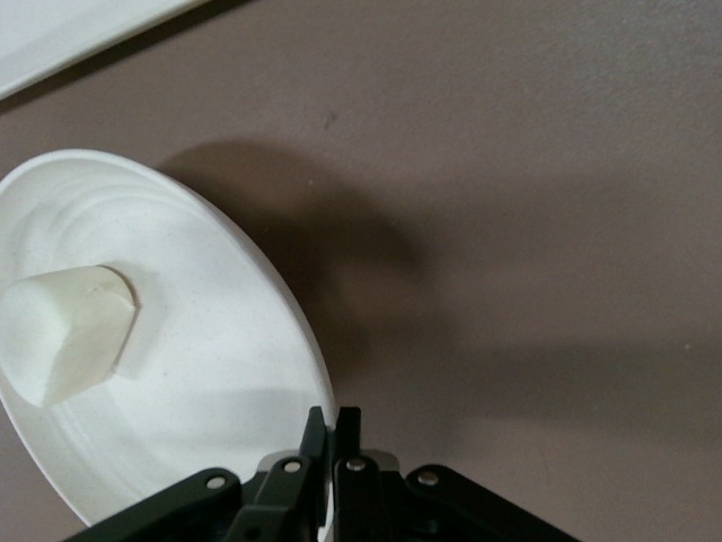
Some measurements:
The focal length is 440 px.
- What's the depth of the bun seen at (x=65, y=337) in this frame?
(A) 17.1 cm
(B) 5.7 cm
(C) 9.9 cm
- (A)
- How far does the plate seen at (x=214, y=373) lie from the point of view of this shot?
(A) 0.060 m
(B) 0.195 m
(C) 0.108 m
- (B)
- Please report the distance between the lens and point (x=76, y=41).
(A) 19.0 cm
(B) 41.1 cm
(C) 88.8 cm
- (A)
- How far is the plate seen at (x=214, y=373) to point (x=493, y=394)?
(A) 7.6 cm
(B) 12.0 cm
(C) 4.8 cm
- (B)
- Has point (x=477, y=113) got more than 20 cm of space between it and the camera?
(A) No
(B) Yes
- (A)
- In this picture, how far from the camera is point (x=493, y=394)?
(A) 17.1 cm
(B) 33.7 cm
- (A)
